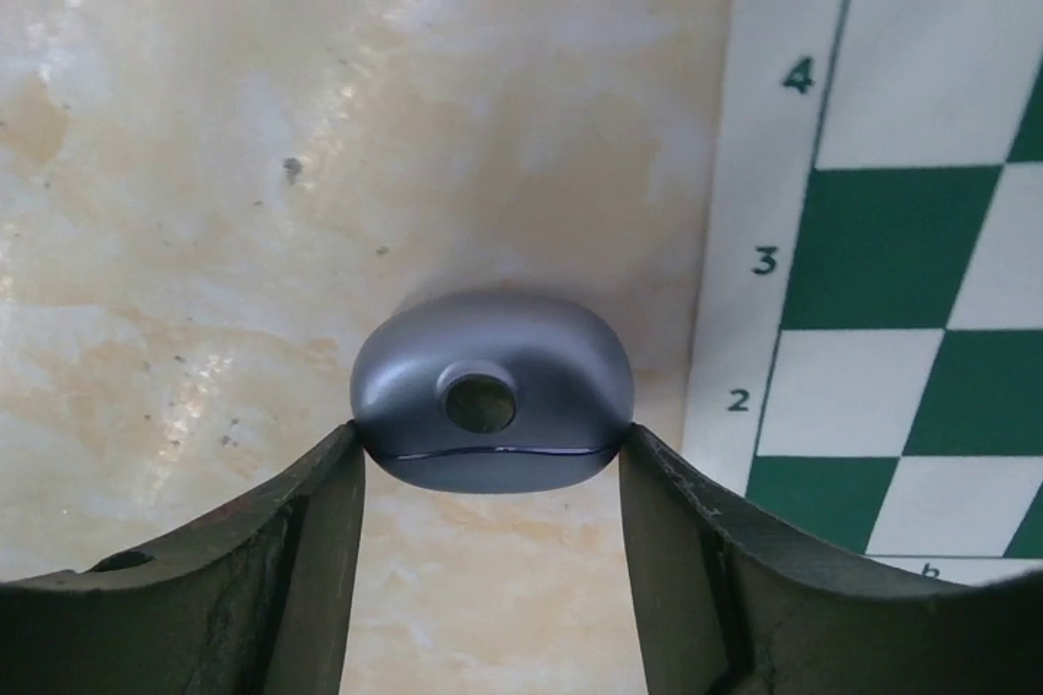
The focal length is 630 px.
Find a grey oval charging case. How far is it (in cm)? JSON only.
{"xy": [490, 388], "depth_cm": 12.7}
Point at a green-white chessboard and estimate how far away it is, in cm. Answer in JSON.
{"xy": [942, 290], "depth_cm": 13.7}
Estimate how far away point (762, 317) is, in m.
0.14
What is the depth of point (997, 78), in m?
0.12
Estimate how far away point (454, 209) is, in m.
0.14
